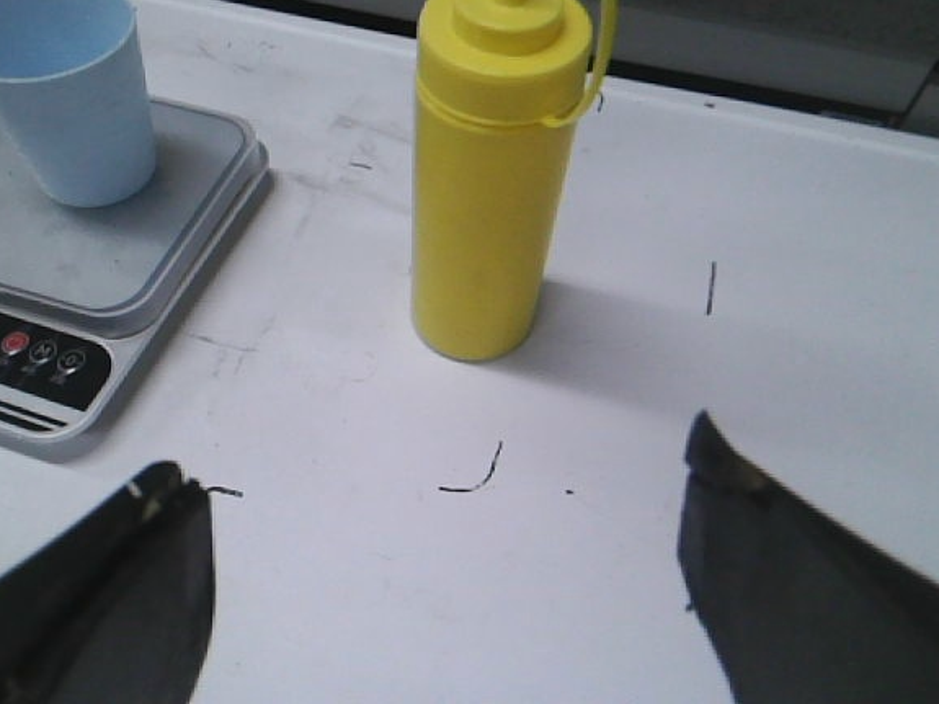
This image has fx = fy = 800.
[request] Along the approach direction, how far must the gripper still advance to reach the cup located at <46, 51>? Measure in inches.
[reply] Around 11.7 inches forward.
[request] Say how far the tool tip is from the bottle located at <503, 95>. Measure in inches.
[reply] About 7.2 inches.
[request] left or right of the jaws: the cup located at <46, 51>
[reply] Left, as far as I can tell.
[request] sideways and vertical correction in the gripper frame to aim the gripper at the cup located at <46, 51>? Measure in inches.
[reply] It's 7.2 inches left and 1.7 inches up.
